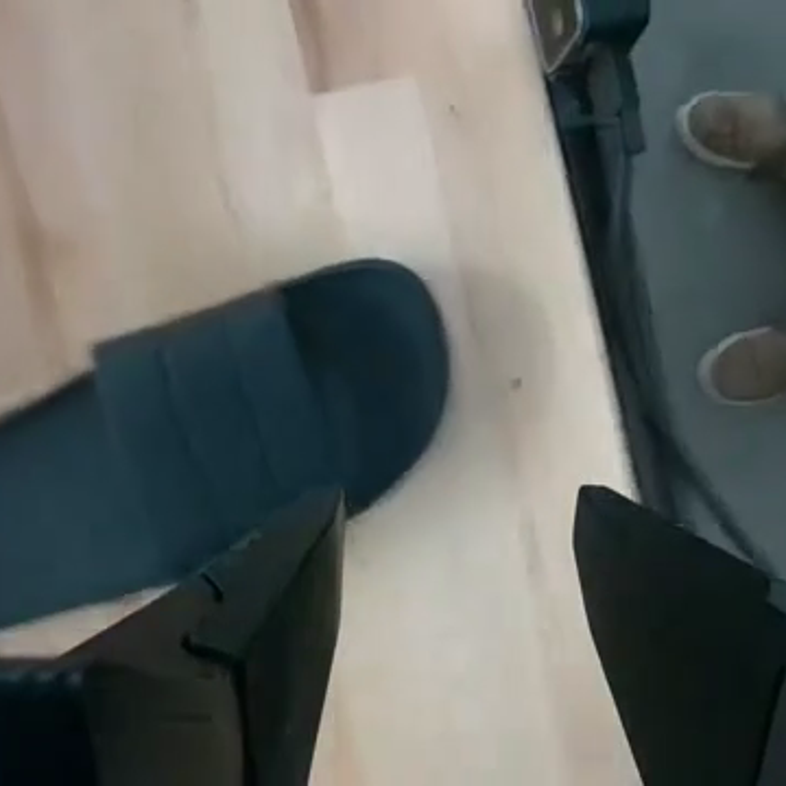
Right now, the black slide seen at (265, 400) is 6 in from the gripper tips.
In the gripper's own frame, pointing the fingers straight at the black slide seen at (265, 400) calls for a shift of 2 in to the left and 1 in down.
